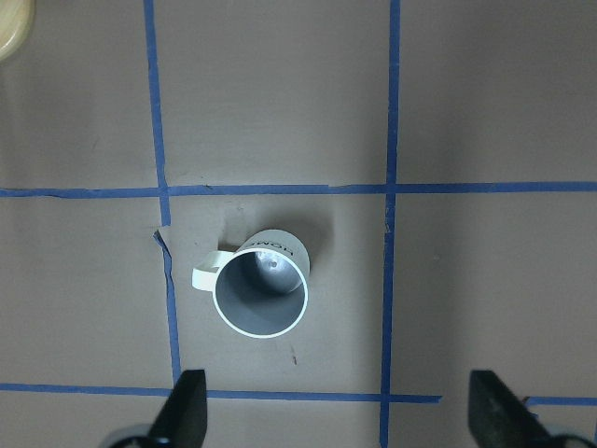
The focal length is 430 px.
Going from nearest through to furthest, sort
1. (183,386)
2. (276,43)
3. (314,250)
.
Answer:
(183,386), (276,43), (314,250)

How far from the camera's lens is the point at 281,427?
1.666 ft

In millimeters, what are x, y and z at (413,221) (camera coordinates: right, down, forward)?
(117, -4, 451)

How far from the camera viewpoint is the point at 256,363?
1.621 feet

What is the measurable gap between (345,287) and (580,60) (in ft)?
1.048

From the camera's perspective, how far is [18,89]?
0.450 metres

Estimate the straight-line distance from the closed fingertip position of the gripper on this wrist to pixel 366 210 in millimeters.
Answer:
306

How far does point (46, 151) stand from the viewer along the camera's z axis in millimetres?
462

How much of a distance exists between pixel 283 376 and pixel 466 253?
0.245 m

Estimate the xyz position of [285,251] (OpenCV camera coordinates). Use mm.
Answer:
(-13, 23, 385)

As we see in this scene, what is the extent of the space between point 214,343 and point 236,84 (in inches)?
11.16

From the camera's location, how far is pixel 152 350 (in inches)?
19.65

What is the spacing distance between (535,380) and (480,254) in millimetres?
159

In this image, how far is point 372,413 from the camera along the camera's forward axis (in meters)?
0.496

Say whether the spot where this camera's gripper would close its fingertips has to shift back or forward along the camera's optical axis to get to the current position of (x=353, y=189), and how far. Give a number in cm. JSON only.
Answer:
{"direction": "forward", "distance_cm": 28.8}

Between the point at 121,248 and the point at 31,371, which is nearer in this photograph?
the point at 121,248

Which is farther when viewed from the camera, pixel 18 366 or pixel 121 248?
pixel 18 366

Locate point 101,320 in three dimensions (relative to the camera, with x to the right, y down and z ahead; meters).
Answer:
(-0.229, 0.109, 0.496)

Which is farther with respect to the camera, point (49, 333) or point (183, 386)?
point (49, 333)

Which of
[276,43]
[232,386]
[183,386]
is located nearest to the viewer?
[183,386]

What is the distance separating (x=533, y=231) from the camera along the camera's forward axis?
44.5 centimetres

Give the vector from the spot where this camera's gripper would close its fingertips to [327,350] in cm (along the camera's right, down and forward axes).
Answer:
(1.8, 8.2, 32.5)

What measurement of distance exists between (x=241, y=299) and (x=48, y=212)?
238 millimetres

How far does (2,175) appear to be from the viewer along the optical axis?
1.540 ft

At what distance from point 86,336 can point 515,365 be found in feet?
1.592

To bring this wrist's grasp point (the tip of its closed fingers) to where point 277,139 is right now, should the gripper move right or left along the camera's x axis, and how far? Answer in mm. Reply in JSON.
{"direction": "left", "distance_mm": 37}

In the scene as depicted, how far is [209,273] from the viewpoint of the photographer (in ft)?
1.286
